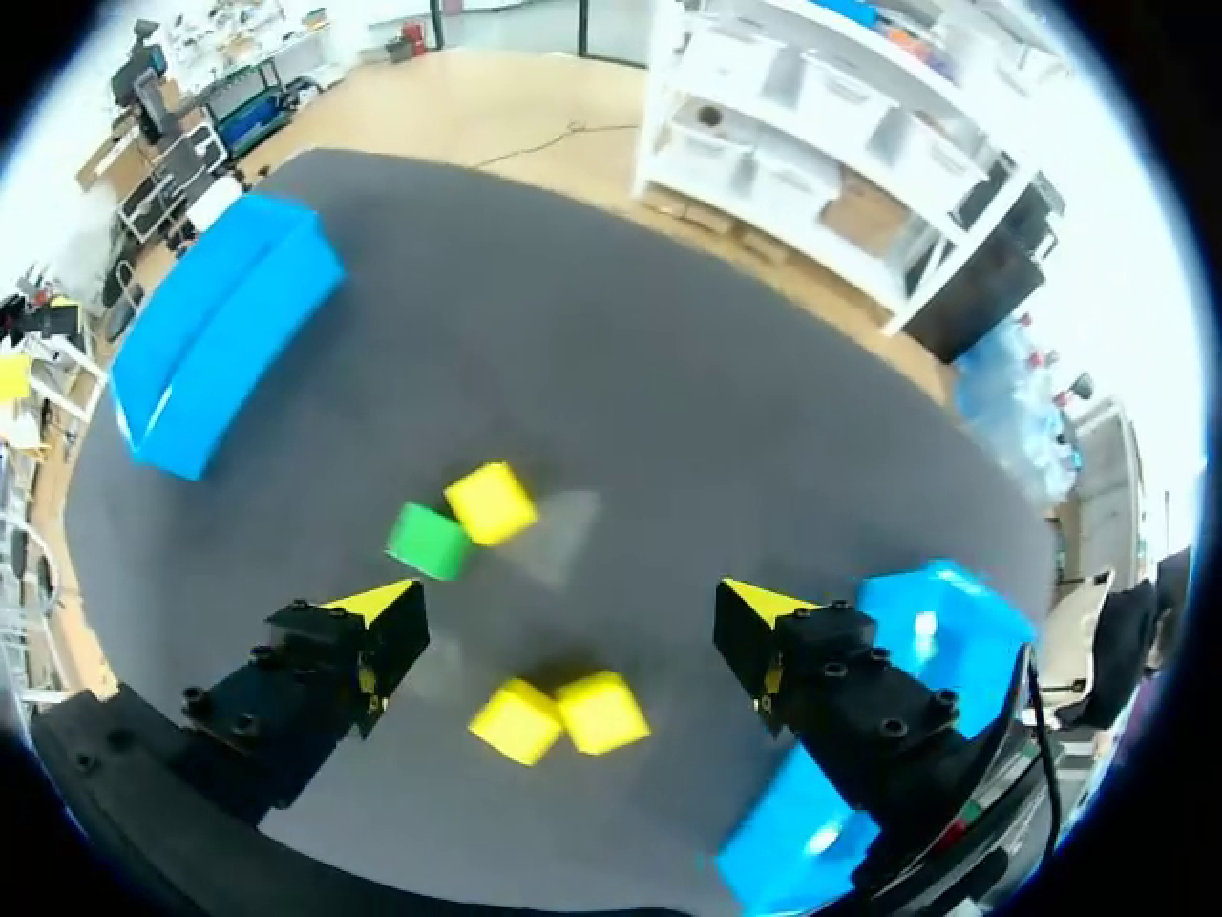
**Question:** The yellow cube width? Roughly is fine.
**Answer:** 0.03 m

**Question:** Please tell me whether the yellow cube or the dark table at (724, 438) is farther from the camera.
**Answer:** The dark table

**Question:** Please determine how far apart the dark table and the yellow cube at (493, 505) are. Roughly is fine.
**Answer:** 0.14 m

